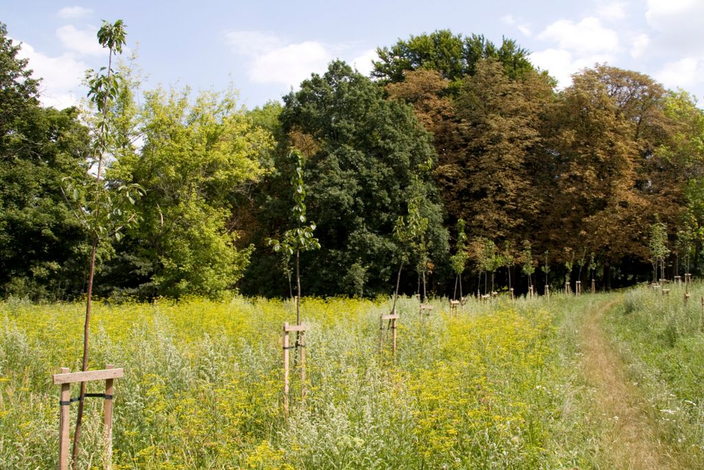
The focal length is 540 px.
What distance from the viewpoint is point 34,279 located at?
26.7 m

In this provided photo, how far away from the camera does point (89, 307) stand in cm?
502

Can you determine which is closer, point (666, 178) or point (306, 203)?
point (306, 203)

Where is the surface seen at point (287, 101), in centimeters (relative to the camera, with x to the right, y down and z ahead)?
(-353, -732, 2947)

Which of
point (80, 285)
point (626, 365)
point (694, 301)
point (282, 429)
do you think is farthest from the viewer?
point (80, 285)

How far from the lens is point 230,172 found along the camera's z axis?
1082 inches

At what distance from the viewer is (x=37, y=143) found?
86.9ft

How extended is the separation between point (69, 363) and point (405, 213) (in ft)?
71.6

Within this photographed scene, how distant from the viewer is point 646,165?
3384cm

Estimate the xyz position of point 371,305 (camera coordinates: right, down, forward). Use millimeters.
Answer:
(689, 2465, 18875)

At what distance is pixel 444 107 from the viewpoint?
3353 centimetres

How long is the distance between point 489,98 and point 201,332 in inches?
1008

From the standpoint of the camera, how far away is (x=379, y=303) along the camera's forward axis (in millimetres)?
20844

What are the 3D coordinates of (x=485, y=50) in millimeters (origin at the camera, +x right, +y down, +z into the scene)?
(8958, -12343, 35969)

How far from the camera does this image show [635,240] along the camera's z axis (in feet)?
108

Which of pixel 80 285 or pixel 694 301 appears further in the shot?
pixel 80 285

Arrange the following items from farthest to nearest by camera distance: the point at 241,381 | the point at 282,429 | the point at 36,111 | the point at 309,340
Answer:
the point at 36,111 → the point at 309,340 → the point at 241,381 → the point at 282,429

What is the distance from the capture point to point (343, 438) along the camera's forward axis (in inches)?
191

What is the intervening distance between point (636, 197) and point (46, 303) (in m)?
31.1

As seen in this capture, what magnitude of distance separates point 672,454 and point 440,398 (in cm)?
288

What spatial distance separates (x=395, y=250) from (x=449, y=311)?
32.2 ft

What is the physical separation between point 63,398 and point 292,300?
14.9 metres

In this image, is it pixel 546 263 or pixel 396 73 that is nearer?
pixel 546 263
